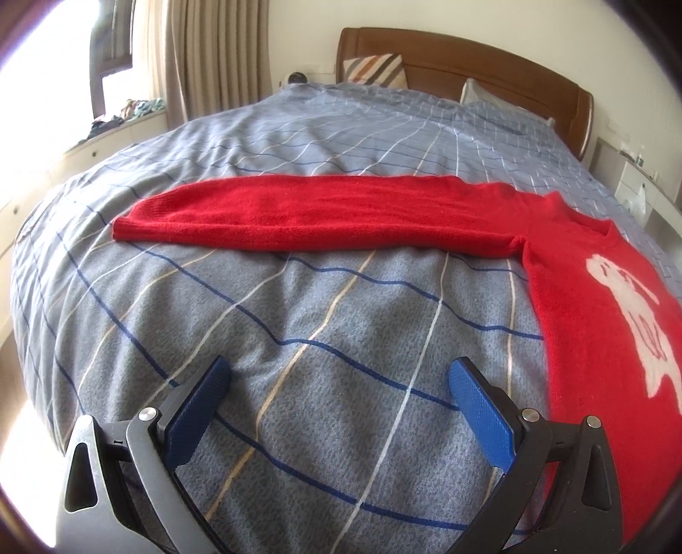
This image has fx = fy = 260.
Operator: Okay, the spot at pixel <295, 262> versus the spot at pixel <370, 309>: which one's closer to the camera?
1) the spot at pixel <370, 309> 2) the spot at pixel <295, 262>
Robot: 1
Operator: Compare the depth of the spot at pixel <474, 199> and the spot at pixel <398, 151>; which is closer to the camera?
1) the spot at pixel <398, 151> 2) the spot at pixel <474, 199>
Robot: 2
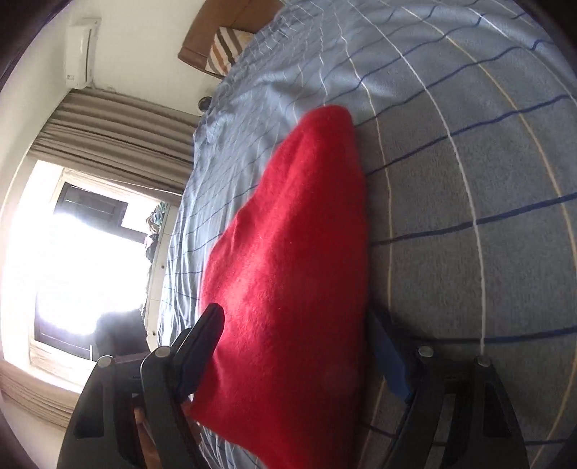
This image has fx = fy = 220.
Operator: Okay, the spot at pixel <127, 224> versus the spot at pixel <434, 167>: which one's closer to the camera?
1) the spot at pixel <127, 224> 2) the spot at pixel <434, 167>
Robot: 2
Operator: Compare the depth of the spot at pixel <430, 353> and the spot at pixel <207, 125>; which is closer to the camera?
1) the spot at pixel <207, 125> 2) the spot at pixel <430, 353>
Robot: 2
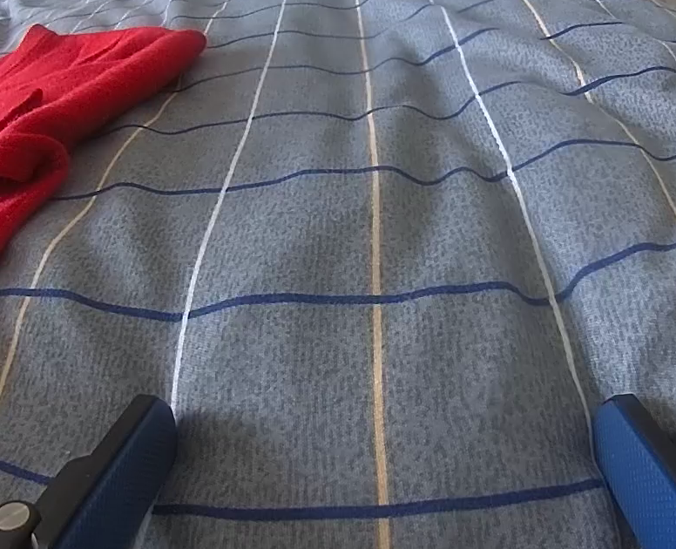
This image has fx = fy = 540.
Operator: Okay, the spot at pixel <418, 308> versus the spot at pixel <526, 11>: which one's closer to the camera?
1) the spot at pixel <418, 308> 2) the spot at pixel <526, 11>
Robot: 1
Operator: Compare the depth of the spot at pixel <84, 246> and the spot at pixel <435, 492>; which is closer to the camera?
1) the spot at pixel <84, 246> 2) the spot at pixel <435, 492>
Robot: 2
